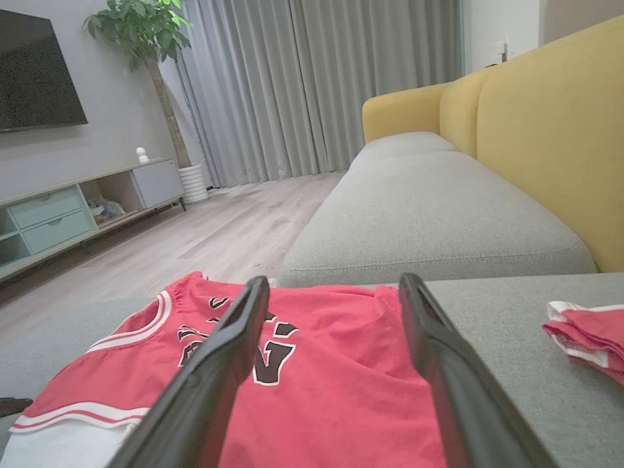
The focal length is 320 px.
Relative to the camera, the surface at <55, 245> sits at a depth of 195 cm.
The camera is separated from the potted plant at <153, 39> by 299 cm.
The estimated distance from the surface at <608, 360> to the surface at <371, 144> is 236 cm.
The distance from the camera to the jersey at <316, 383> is 24 cm.
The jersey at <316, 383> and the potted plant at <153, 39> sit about 359 cm from each other.
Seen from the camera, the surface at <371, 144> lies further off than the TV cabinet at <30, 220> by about 58 cm.
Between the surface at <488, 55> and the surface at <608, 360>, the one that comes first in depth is the surface at <608, 360>.
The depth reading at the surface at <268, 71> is 354 cm.
